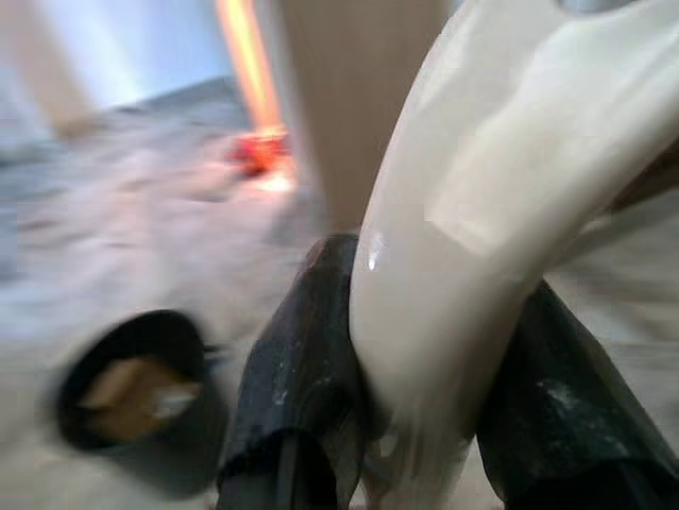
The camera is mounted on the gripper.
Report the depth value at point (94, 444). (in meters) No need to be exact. 0.80
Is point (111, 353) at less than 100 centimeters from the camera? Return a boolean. True
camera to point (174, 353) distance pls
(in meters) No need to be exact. 0.90
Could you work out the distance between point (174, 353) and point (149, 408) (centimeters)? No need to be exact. 12
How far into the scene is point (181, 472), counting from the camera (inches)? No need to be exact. 32
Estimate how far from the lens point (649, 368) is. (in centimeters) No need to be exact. 84
